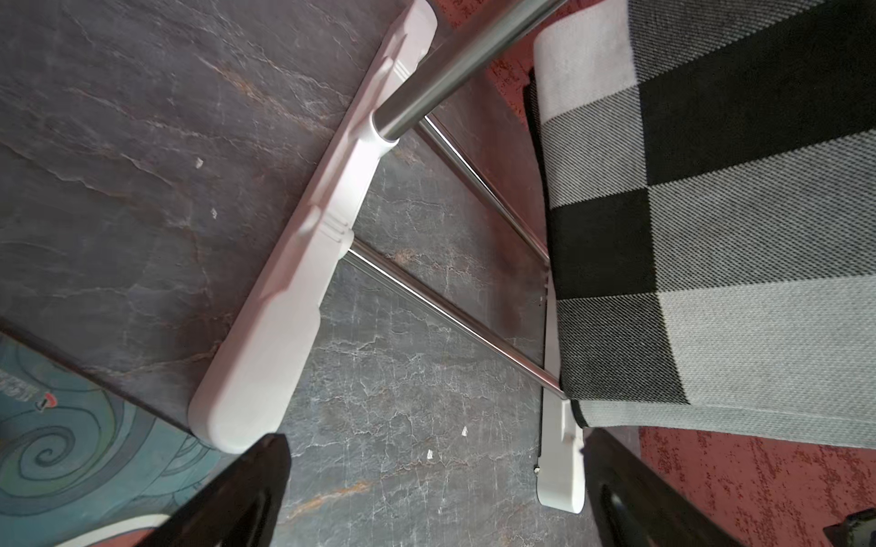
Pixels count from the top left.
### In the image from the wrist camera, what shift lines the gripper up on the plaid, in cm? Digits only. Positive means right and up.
(18.8, 8.7)

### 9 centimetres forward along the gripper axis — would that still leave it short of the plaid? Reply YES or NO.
YES.

